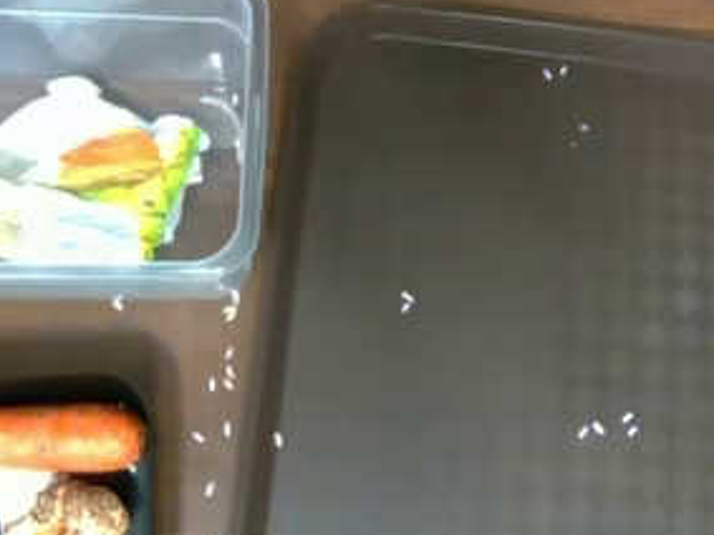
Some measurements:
- Let me check the distance from point (367, 301) to the yellow-green wrapper located at (49, 200). (in mm) Answer in JSON.
- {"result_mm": 153}
- How far into the scene is the yellow-green wrapper located at (49, 200), counting from the camera, in mm? Answer in JSON.
- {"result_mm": 359}
- the depth at point (119, 291), in mm? Answer in JSON.
- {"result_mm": 398}
- Camera-to-point (690, 331) range, in mm? Answer in JSON.
- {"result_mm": 407}
- If I drew a straight line from point (316, 258) to point (150, 162), how long would it be, in mm? Answer in JSON.
- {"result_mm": 93}
- What is the depth value of point (150, 162), in mm? Answer in JSON.
- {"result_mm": 372}
- How far does point (367, 301) lie from the point of view of this shot, in mm? Answer in JSON.
- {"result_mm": 405}
- is point (124, 528) closer than 500mm to the camera
Answer in JSON.
- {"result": true}
